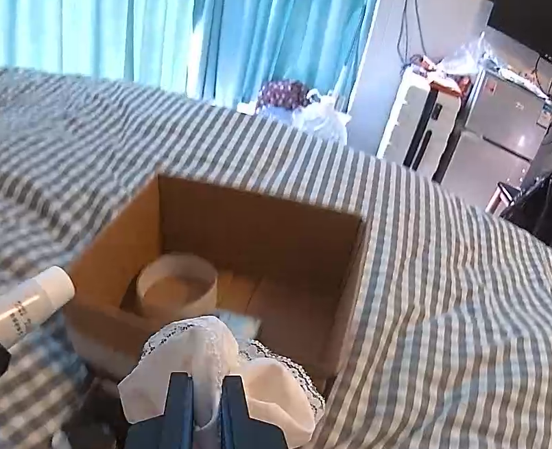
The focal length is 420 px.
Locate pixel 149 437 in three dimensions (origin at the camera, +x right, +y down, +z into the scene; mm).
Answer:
(-26, 46, 80)

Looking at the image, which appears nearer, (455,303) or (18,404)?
(18,404)

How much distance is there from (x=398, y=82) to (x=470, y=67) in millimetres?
454

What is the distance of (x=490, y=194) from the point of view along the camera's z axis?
189.5 centimetres

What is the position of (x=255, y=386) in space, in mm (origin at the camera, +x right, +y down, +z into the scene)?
(-6, 52, 130)

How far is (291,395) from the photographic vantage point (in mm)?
138

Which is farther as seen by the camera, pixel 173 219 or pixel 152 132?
pixel 152 132

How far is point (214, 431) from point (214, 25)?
97.82 inches

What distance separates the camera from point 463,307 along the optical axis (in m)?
0.506

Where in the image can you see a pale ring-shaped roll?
(180, 285)

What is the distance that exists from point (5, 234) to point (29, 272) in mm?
62

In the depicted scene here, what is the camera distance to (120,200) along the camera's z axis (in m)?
0.509

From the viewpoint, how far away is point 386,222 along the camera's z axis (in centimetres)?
58.6

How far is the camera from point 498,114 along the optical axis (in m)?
1.710

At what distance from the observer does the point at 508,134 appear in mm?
1740

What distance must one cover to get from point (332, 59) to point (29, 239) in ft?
7.238

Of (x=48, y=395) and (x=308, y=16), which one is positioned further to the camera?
(x=308, y=16)

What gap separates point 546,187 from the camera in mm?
1185
